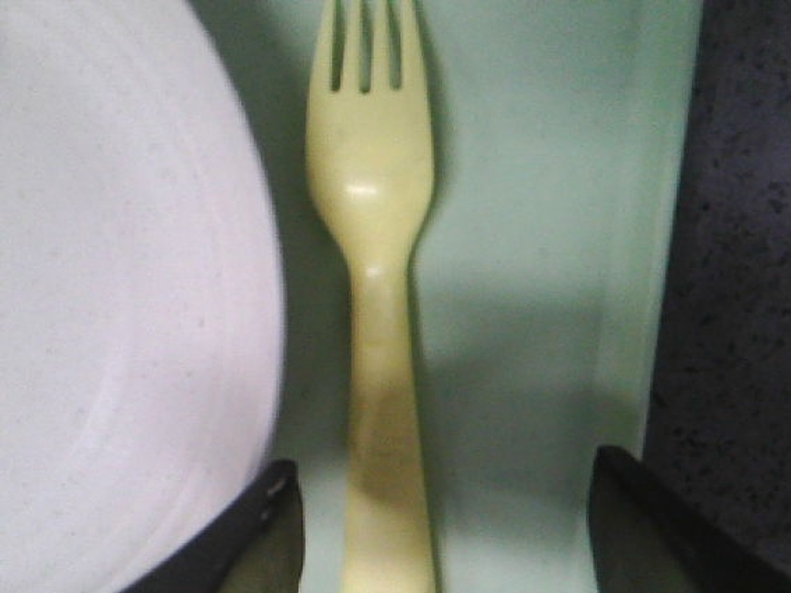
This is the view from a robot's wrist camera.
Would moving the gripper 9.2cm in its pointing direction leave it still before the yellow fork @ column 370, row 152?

No

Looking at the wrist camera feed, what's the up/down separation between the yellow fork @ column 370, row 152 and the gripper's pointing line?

Up: 5.3cm

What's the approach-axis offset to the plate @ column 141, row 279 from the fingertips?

4.3cm

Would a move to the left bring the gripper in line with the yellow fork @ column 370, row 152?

Yes

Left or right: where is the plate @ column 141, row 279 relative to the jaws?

Left

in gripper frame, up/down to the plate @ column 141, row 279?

Up: 2.7cm

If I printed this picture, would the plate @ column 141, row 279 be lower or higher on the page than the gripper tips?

Higher

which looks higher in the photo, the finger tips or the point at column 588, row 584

The finger tips

